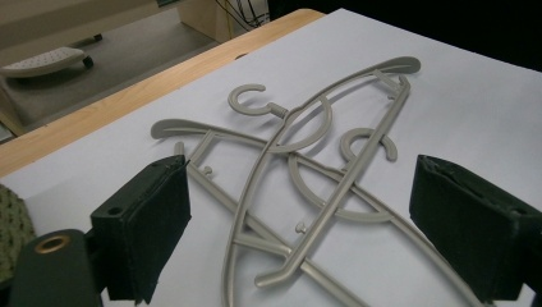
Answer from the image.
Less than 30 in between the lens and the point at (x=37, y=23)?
No.

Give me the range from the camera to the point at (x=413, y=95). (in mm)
Roughly 383 mm from the viewpoint.

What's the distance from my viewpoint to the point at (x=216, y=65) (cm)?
Around 48.3 cm.

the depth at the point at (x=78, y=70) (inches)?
Its depth is about 62.2 in.

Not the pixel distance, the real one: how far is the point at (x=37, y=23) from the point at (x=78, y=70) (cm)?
Just about 56.4 cm.

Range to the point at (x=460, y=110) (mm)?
Maybe 357 mm.

